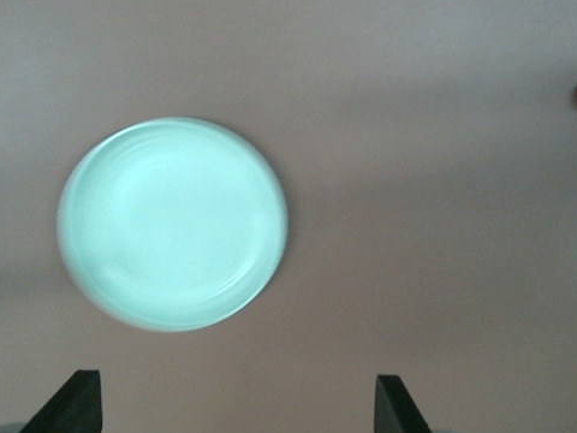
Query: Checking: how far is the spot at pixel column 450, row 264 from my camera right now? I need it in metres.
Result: 0.497 m
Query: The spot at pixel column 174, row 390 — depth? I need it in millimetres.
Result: 488 mm
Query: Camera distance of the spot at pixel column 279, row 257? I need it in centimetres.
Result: 44.7 cm
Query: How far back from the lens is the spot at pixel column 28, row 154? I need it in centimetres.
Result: 40.9 cm
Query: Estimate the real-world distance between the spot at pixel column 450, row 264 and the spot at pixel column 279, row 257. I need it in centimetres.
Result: 18.6 cm
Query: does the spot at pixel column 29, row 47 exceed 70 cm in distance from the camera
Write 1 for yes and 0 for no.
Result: 0
